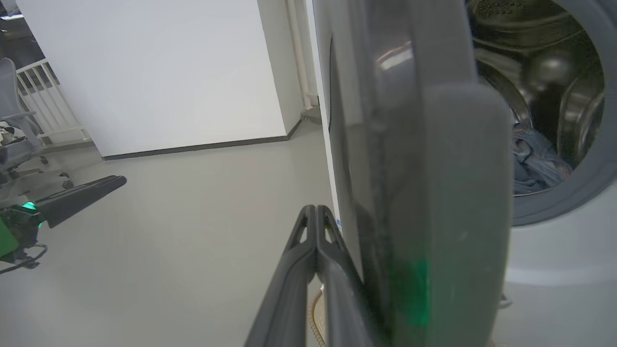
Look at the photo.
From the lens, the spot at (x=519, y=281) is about 297 mm away.
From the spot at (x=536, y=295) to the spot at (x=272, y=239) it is 656 mm.
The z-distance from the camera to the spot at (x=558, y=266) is 261 mm.
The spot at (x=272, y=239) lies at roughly 792 mm from the camera.
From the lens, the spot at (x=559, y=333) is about 273 mm away.
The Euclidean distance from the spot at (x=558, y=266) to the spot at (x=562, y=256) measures 14 mm.
